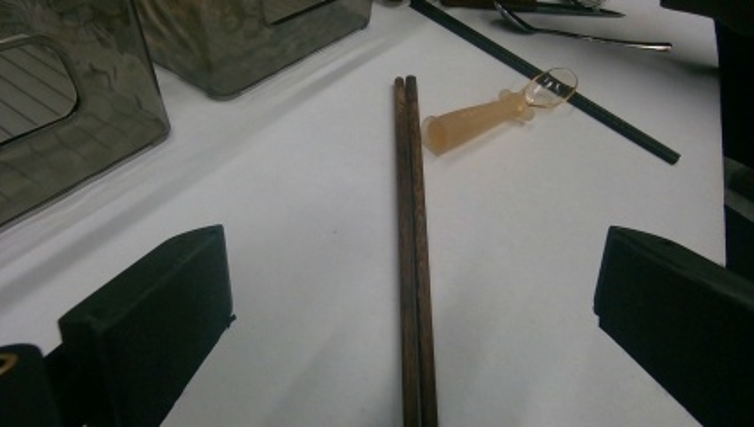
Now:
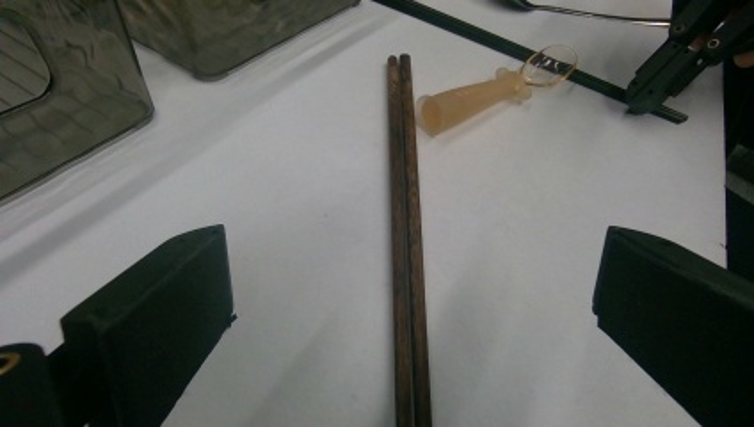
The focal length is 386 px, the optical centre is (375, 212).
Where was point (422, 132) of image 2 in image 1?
[428, 151]
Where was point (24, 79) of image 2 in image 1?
[51, 100]
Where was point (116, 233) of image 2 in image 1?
[132, 247]
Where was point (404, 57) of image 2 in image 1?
[410, 79]
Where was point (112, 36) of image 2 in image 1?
[135, 59]
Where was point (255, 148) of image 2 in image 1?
[266, 165]
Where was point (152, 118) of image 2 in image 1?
[168, 136]
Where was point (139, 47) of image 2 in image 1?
[158, 68]
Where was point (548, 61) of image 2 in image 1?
[550, 83]
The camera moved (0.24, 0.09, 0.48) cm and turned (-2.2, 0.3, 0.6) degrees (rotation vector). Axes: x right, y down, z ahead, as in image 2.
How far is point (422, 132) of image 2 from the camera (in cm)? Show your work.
Same point in image 1: (428, 151)
Lens distortion: small
With the camera's turn undone = (428, 151) rotated by (2.2, -0.3, -0.6) degrees = (426, 135)
Parallax in x = 426 − 422 = 4 px, too small to triangulate
Depth by eye ≈ 20.5 cm
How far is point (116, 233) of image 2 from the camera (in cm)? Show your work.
Same point in image 1: (132, 247)
Lens distortion: small
With the camera's turn undone = (132, 247) rotated by (2.2, -0.3, -0.6) degrees = (130, 235)
Parallax in x = 130 − 116 = 14 px
Pixels from centre = 130 − 375 = -245 px
Depth = (focal length × move right − pixels from centre × move ahead) / parallax = (386 × 0.24 − (-245) × 0.48) / 14 = (92.64 − (-117.6)) / 14 = 210.24 / 14 = 15.0 cm
